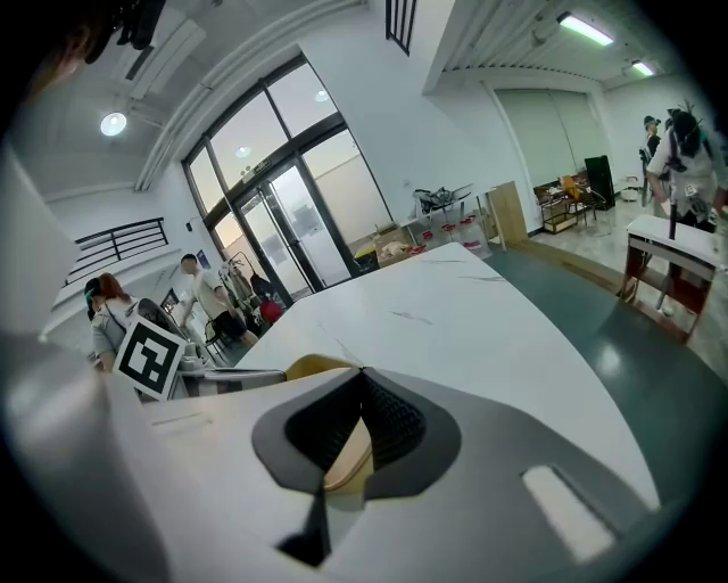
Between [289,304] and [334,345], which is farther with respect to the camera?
[289,304]

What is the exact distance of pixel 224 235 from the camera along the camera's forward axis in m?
2.99

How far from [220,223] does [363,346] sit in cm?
427.3

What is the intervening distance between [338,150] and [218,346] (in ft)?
14.81

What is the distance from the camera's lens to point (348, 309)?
1.451 ft

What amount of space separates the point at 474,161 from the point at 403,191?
1172 millimetres

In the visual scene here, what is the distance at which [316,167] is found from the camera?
2.41 meters

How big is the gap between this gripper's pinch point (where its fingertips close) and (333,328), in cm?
29.0

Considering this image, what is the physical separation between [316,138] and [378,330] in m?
3.16

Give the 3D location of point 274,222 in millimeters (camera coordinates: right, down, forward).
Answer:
(-1609, -1155, 2766)

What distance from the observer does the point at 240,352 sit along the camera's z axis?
255.0 cm

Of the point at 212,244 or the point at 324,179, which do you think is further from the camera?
the point at 212,244

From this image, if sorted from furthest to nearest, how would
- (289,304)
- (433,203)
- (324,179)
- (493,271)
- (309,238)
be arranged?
1. (289,304)
2. (309,238)
3. (324,179)
4. (433,203)
5. (493,271)

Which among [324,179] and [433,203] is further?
[324,179]

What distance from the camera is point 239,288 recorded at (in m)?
2.77

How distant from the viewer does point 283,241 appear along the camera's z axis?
2.90 metres

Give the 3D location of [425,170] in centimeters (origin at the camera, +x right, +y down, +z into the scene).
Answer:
(85.8, -164.4, 207.3)

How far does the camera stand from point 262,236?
291.3cm

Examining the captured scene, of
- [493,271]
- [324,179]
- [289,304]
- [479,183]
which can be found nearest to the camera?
[493,271]

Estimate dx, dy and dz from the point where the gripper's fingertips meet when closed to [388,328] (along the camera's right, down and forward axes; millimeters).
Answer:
(48, 19, 190)

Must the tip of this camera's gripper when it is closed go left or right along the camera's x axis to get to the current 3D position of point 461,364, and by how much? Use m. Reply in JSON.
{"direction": "right", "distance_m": 0.115}

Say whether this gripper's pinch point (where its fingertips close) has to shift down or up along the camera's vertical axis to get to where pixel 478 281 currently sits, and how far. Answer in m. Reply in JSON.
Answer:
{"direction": "up", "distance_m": 0.063}

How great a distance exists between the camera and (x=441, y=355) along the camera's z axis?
0.637ft

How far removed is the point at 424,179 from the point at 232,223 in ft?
11.82

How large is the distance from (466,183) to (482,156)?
1.681ft

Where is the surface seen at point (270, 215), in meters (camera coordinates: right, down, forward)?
(-1.689, -1.277, 2.721)

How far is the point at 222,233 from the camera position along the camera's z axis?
117.61 inches
